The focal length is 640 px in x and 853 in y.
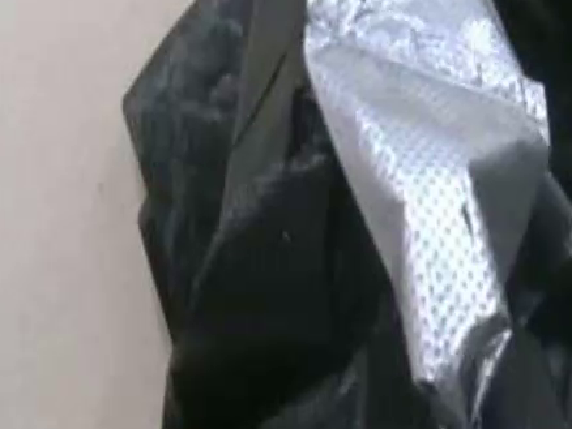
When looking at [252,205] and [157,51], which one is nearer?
[252,205]

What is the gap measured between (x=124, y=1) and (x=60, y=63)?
0.090ft

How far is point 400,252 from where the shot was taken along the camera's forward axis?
11.5 cm

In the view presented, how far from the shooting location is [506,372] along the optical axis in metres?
0.112

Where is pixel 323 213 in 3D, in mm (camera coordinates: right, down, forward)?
(9, 0, 145)

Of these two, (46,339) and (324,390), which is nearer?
(324,390)

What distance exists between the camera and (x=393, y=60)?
134 mm

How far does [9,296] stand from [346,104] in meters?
0.165

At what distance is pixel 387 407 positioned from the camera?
0.372ft

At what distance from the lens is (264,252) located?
15.0 cm

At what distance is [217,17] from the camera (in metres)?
0.233

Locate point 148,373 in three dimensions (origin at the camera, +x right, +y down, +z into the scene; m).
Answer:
(-0.052, 0.047, 0.256)

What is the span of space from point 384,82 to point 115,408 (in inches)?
6.64

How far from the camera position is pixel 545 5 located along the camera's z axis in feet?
0.516

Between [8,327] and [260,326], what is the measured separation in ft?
0.430

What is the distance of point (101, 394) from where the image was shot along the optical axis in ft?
0.830

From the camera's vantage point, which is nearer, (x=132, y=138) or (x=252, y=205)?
(x=252, y=205)

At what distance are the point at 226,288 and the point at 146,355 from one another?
0.362 ft

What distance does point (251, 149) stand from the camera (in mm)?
159

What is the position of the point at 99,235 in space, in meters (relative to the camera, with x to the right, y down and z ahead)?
(-0.067, 0.006, 0.248)

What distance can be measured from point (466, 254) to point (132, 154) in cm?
16.2
